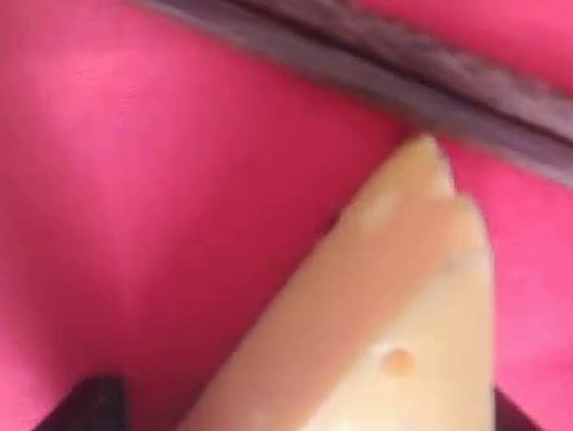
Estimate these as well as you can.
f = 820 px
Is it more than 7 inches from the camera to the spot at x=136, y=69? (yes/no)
no
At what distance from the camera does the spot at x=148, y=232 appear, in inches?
~4.3 inches
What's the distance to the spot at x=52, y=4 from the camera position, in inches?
~3.9 inches
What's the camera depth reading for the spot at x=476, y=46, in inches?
~4.1 inches
